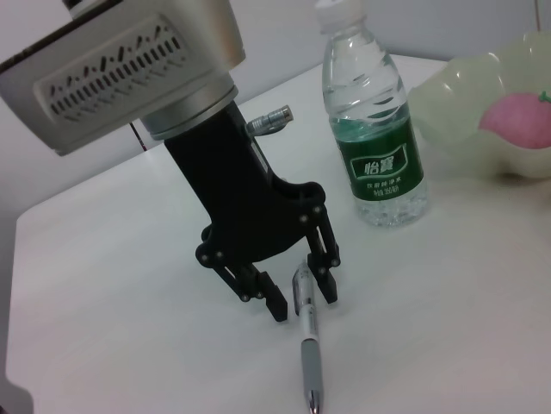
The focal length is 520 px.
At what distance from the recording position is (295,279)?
15.54 inches

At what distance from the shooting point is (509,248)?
14.01 inches

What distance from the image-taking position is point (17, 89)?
0.720 feet

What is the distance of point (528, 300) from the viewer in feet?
1.028

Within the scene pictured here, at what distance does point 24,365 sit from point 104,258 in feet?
0.471

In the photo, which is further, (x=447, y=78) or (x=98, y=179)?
(x=98, y=179)

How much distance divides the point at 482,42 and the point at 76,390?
565 millimetres

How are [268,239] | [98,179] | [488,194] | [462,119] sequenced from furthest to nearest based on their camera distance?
[98,179] > [462,119] > [488,194] > [268,239]

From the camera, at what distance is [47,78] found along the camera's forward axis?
0.217m

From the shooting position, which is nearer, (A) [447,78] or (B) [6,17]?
(A) [447,78]

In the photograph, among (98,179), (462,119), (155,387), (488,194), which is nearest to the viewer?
(155,387)

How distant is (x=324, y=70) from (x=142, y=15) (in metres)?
0.200

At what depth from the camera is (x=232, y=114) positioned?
0.870 feet

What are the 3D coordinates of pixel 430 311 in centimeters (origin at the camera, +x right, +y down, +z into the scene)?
(9.5, 6.5, 33.2)

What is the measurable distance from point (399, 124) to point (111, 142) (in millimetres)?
552

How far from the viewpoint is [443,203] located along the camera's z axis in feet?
1.401

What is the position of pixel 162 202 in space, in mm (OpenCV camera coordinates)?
(-144, -7, 630)

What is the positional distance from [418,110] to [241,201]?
0.260 m

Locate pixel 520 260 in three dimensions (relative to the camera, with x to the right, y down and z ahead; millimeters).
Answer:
(156, 34, 343)

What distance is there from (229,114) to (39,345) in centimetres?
31.5

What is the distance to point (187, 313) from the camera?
420 millimetres

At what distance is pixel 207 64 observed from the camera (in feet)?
0.724

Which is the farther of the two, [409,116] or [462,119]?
[462,119]
